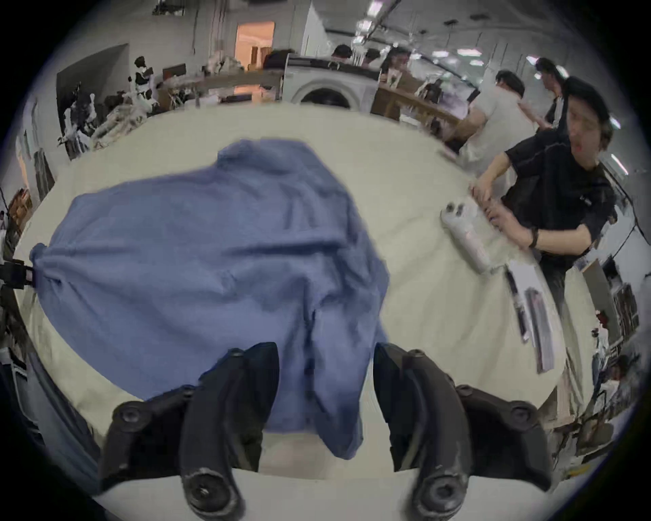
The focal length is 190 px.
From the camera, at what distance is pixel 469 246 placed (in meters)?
0.235

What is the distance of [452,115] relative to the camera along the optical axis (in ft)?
2.799

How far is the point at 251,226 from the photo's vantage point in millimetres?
188

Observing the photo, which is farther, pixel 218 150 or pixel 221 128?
pixel 221 128

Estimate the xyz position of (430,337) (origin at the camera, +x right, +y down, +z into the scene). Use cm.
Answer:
(10.7, 7.8, 16.7)

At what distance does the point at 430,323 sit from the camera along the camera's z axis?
17.6 centimetres

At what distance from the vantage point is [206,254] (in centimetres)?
16.0

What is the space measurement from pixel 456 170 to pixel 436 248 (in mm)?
499

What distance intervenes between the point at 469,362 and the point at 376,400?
11.9 centimetres

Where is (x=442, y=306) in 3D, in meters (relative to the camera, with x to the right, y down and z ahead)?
(0.134, 0.052, 0.190)

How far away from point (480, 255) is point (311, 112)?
2.389 ft

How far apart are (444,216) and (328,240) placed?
0.724 ft

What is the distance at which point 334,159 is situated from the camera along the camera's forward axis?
34.3cm

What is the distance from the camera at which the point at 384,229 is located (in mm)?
244

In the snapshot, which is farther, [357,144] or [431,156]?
[431,156]

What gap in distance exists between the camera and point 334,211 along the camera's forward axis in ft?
0.746

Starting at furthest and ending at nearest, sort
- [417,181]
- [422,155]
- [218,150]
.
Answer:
1. [422,155]
2. [417,181]
3. [218,150]

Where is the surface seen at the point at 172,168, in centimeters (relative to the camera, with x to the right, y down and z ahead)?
(-29.1, -17.5, 26.2)

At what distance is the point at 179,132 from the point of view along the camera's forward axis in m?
0.385

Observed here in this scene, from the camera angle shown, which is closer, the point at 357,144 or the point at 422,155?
the point at 357,144

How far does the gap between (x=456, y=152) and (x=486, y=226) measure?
860 millimetres

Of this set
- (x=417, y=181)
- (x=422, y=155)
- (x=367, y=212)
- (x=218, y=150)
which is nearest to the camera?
(x=367, y=212)

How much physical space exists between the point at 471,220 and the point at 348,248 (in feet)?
0.721
